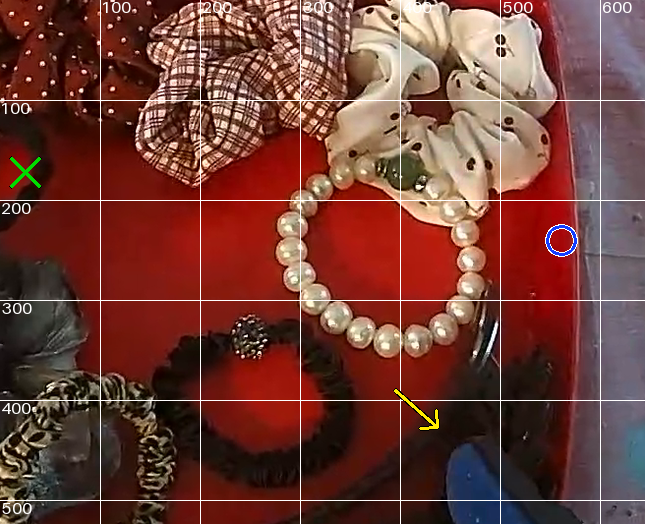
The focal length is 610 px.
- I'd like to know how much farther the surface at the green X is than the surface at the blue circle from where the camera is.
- 32 mm
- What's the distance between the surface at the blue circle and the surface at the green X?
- 195 mm
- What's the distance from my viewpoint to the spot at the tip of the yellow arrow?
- 149 mm
